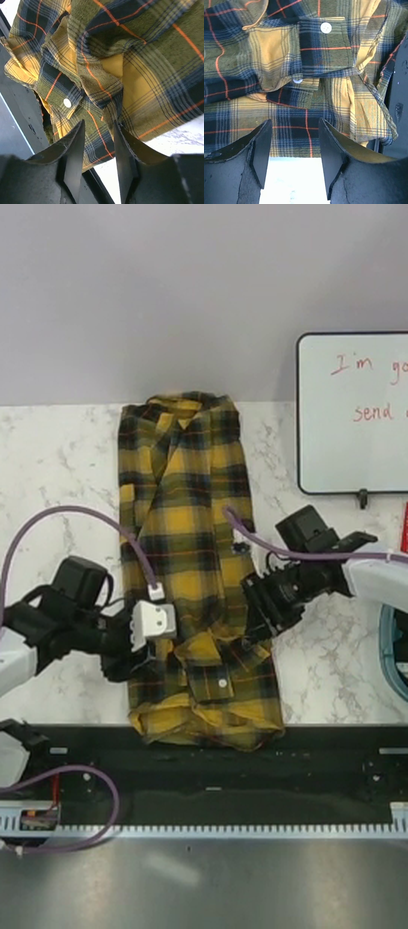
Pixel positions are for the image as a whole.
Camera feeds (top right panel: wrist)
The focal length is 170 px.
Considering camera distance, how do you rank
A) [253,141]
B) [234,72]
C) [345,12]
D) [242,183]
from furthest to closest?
[345,12], [234,72], [253,141], [242,183]

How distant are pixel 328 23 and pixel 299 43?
0.04m

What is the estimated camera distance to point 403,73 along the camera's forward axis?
0.23m

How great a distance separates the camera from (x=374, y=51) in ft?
0.68

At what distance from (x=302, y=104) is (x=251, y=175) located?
0.14 m

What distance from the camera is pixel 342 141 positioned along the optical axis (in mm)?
95

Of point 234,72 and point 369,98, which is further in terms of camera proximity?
point 369,98

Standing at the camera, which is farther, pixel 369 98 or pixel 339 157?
pixel 369 98

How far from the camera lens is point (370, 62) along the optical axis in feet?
0.70

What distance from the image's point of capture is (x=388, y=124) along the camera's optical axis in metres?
0.19

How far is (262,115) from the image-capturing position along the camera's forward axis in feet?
0.67

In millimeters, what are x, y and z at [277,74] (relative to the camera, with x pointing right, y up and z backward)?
(-32, 30, -184)

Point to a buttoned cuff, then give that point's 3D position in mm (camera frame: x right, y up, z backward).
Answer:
[323,46], at (20, 61, -185)

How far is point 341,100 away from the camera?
19.7 cm

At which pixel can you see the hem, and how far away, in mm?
(293,154), 199 mm

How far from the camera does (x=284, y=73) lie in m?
0.18

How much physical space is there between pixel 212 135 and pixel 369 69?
0.687 feet

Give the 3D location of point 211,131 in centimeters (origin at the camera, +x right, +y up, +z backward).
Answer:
(-11.2, -3.5, -19.1)

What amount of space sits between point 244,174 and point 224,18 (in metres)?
0.14
